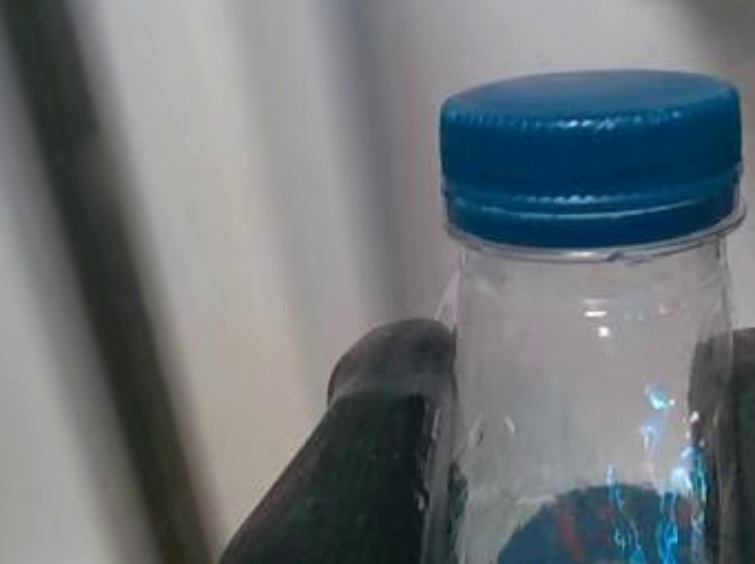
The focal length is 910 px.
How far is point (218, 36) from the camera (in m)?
0.229
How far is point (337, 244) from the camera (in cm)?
26.3
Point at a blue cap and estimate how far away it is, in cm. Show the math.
Position in the image: (567, 158)
Endpoints: (441, 160), (740, 160)
Span in the image = 740 - 441 = 299 px
Physical span ~ 2.6 cm
Distance = focal length * physical span / span in the image = 910 * 2.6 / 299 = 7.9 cm
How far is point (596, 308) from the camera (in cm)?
8.0
